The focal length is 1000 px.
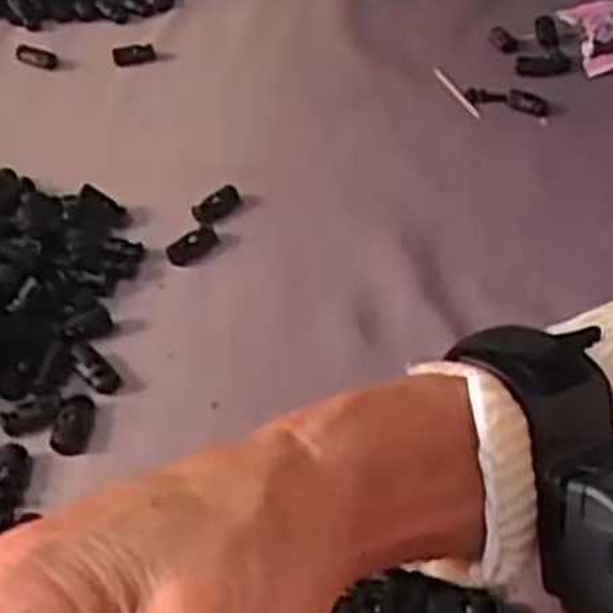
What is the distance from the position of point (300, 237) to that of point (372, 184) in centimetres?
6.1

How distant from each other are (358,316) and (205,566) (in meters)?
0.295

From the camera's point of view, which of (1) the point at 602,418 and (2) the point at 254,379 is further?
(2) the point at 254,379

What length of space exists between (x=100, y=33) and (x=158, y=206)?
0.596 ft

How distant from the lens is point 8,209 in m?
0.559

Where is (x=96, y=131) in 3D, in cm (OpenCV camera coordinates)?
(-13.2, -11.1, 63.5)

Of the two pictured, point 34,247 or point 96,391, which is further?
point 34,247

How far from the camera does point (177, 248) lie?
538 mm

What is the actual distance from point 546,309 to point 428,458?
0.260 m

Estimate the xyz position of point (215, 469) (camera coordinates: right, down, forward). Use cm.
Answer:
(-1.9, 3.5, 22.2)

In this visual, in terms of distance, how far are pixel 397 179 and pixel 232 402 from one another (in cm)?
17.5

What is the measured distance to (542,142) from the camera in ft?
1.942

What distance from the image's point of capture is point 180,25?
0.703 meters

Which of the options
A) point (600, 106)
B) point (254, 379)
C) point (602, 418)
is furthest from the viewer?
point (600, 106)

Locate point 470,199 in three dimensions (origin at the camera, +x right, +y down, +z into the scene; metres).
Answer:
(0.092, -0.060, 0.552)

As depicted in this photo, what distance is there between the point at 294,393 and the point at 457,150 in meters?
0.204

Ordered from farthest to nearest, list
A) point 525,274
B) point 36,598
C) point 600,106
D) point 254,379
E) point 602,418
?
1. point 600,106
2. point 525,274
3. point 254,379
4. point 602,418
5. point 36,598

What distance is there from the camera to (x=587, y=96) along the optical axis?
62.2 cm

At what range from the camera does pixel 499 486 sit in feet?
0.876

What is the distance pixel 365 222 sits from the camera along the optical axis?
538 millimetres

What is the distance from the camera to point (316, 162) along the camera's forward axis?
23.36 inches

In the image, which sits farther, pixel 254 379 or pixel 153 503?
pixel 254 379

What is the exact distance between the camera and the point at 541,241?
531mm
